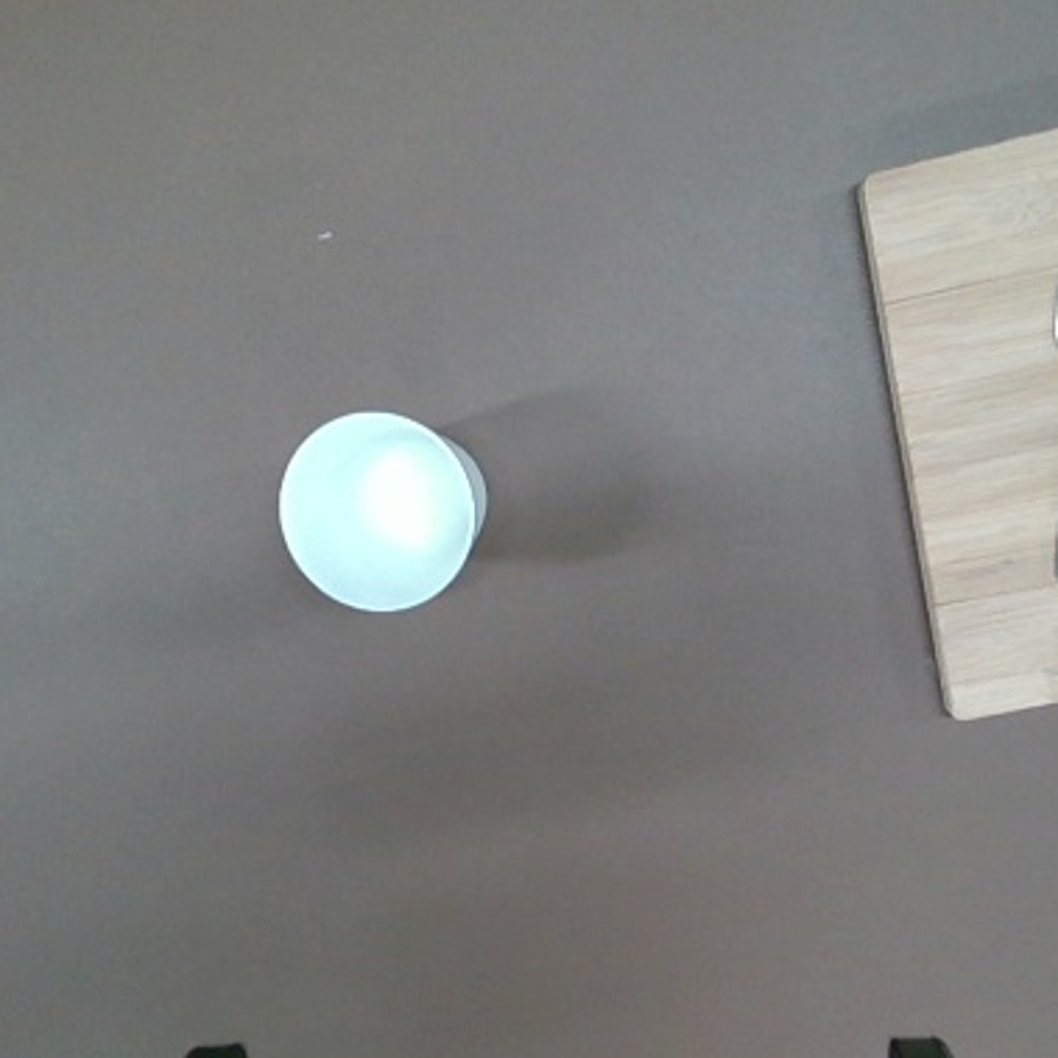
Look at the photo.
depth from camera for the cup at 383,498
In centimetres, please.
~47.0 centimetres
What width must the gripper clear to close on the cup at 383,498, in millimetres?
~76 millimetres
